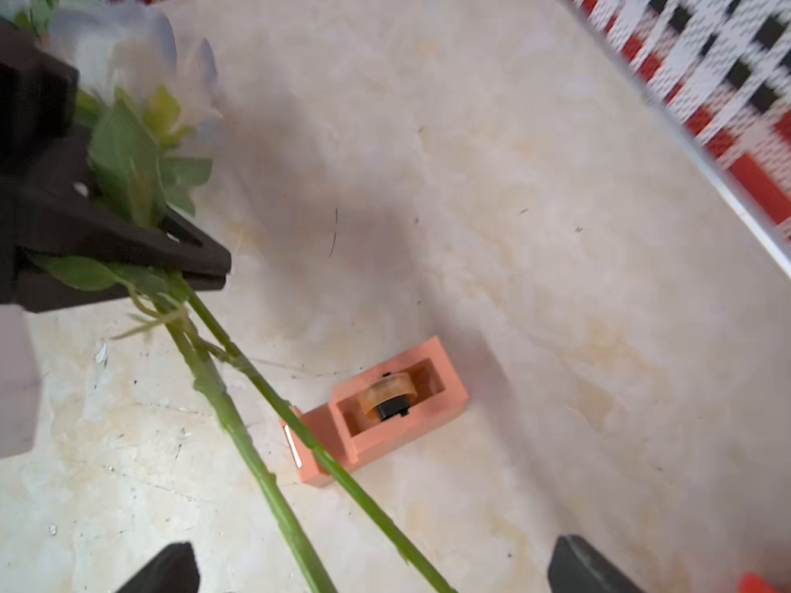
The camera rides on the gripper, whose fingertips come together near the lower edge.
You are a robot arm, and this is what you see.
Question: Which direction, left or right, aligns the end effector with the peach-orange tape dispenser at x=406, y=396?
1: left
2: right
Answer: 2

Question: If the hand keeps moving straight where it points, how far until the fingertips are level with the peach-orange tape dispenser at x=406, y=396?
1: 0.03m
2: 0.15m
3: 0.09m
4: 0.05m
Answer: 2

